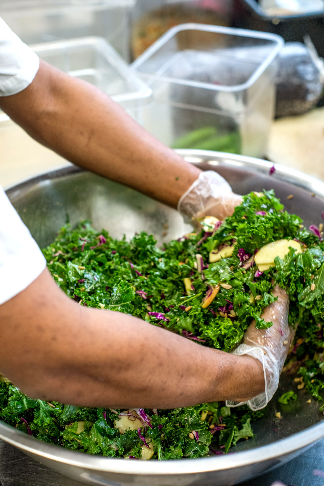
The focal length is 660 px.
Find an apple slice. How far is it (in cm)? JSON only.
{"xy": [274, 252], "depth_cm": 86.1}
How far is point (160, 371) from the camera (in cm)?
67.5
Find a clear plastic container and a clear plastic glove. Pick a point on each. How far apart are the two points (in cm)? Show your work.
Clear plastic container: pixel (212, 88), depth: about 140.7 cm
Clear plastic glove: pixel (268, 347), depth: about 80.4 cm
Gap in the image plane: about 45.9 cm
Depth gap = 140.7 - 80.4 = 60.3 cm
Straight-line distance = sqrt(gap in the image plane^2 + depth gap^2) = sqrt(45.9^2 + 60.3^2) = 75.8 cm
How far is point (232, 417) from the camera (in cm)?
84.5
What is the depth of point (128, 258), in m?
0.996
